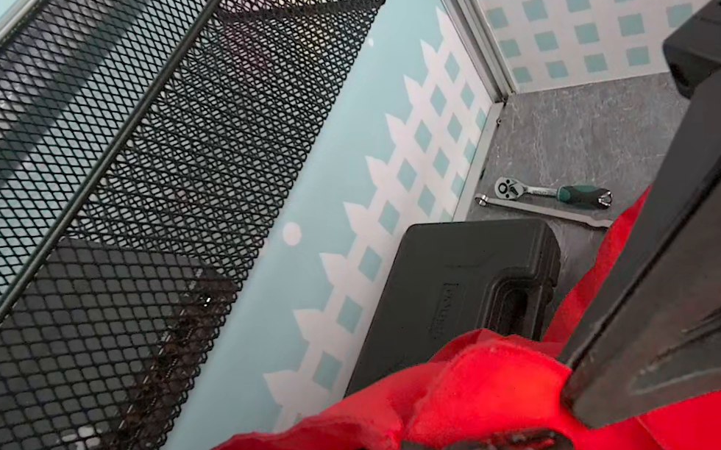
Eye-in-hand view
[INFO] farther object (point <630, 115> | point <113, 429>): Point <630, 115>
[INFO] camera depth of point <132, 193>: 0.215 m
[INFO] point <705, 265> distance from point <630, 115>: 0.579 m
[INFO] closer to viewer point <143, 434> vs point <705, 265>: Point <705, 265>
